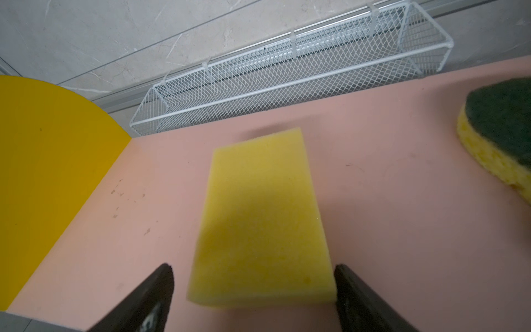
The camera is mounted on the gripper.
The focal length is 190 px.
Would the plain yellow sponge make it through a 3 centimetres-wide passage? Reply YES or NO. NO.
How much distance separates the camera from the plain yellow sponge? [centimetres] Depth: 9.8 centimetres.
